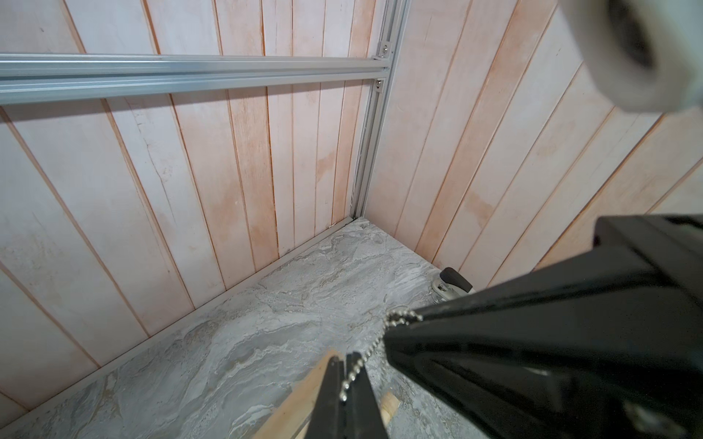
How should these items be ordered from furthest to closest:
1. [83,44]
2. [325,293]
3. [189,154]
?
[325,293] → [189,154] → [83,44]

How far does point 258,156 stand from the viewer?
0.42 m

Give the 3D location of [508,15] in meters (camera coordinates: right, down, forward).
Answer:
(0.270, -0.323, 0.406)

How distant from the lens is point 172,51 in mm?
279

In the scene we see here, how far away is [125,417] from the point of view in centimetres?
33.7

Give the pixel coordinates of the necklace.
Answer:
(354, 372)

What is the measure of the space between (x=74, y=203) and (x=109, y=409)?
27.3 cm

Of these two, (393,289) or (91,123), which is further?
(393,289)

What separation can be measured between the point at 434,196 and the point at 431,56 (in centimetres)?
27.7

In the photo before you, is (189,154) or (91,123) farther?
(189,154)

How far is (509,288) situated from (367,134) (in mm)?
577

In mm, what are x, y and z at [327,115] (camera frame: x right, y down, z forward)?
(-35, -207, 499)

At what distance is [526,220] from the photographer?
1.626 ft

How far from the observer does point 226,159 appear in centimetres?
38.2

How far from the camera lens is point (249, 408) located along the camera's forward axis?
0.36m

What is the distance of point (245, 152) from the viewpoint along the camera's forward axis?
40.0 centimetres

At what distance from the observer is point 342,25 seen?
0.43 meters

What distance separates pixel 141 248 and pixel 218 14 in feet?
1.00
